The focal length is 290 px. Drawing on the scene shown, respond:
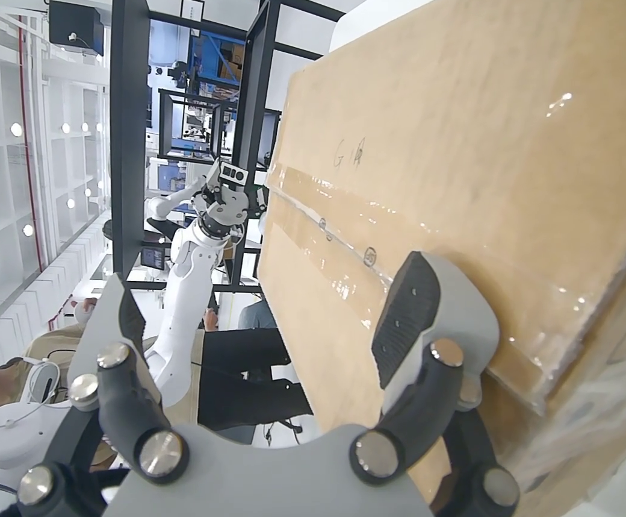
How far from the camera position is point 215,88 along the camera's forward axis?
3.273 metres

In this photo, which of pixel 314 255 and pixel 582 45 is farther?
pixel 314 255

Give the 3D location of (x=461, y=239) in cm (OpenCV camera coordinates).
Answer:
(4.9, -0.6, 10.0)

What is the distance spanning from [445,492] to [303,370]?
0.157 meters

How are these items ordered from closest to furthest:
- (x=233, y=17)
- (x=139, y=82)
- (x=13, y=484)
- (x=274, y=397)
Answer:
(x=13, y=484) < (x=139, y=82) < (x=274, y=397) < (x=233, y=17)

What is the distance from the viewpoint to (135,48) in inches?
25.20

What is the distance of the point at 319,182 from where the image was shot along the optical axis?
198 mm

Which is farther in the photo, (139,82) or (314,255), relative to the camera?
(139,82)

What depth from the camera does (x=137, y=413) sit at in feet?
0.212

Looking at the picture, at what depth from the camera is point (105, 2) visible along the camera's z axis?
7.790ft

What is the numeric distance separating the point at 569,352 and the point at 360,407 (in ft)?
0.361

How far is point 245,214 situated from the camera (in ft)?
1.795

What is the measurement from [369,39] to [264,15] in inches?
32.08

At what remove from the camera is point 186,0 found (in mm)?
2881

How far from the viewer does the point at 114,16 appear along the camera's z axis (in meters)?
0.519

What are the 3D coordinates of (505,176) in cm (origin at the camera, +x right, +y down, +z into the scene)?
(5.6, -2.3, 8.6)

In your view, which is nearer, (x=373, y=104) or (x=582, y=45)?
(x=582, y=45)

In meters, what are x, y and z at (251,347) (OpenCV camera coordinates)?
(-0.231, 0.337, 1.072)

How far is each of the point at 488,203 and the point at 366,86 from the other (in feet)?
0.326

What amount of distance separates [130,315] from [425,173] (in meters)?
0.121

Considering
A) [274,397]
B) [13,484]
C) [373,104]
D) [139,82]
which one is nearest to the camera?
[373,104]

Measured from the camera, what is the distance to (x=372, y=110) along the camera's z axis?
0.147 metres

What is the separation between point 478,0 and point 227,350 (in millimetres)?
1090
